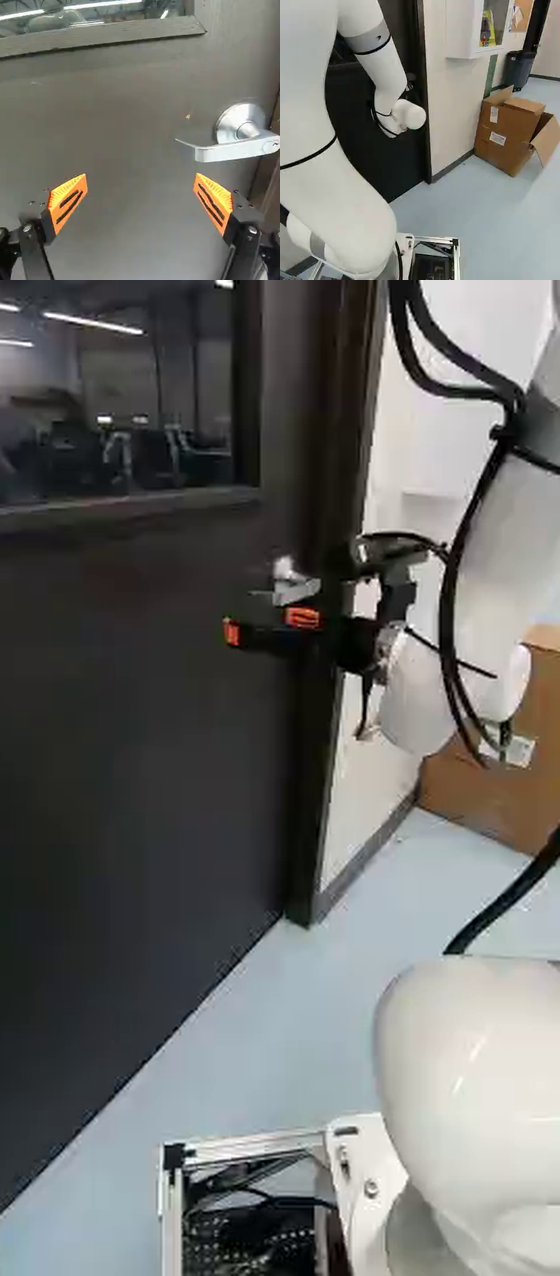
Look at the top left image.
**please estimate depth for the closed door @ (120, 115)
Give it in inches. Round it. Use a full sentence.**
Along the camera's viewing axis, the closed door @ (120, 115) is 9 inches out.

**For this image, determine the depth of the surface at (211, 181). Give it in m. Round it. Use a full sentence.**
The surface at (211, 181) is at a depth of 0.16 meters.

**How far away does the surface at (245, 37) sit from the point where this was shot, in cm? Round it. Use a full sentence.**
Relative to the camera, the surface at (245, 37) sits at a depth of 20 centimeters.

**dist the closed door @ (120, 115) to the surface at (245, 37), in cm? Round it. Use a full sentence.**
The real-world distance between the closed door @ (120, 115) and the surface at (245, 37) is approximately 20 centimeters.

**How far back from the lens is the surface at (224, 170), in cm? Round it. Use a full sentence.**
From where the picture was taken, the surface at (224, 170) is about 29 centimeters away.

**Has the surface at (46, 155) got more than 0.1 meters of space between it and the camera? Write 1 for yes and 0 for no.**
1

